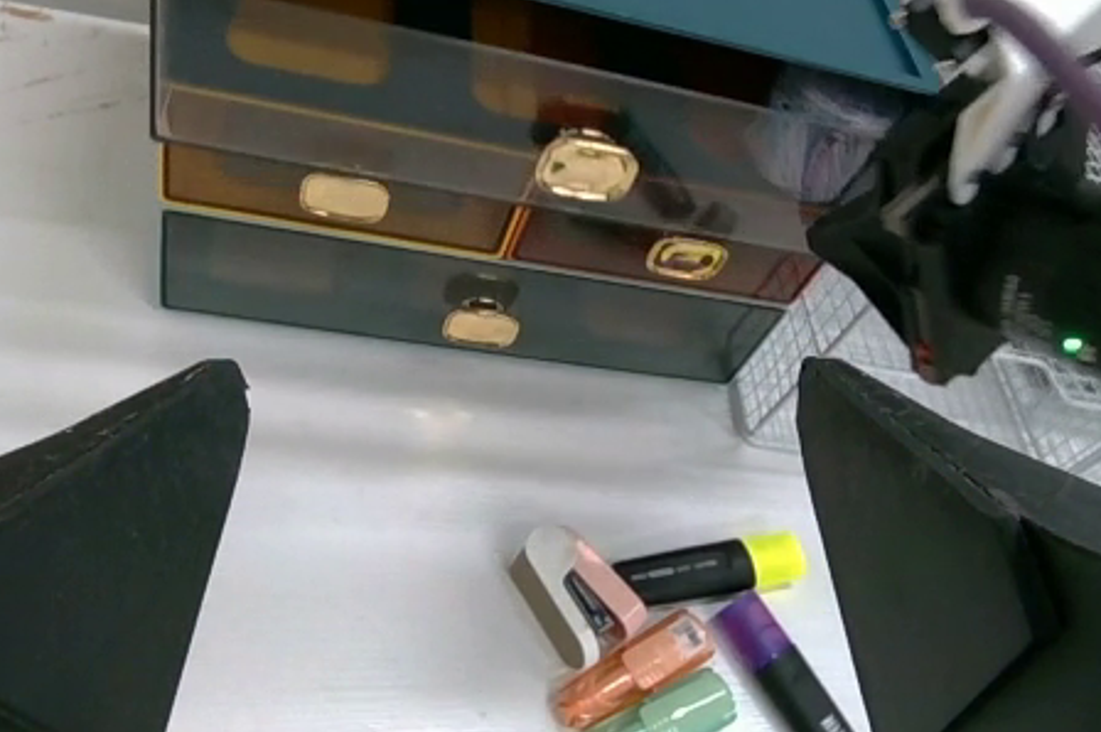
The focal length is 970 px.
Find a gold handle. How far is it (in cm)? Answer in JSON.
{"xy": [588, 165], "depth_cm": 41.4}
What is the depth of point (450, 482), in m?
0.486
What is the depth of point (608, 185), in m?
0.426
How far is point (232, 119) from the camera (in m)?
0.401
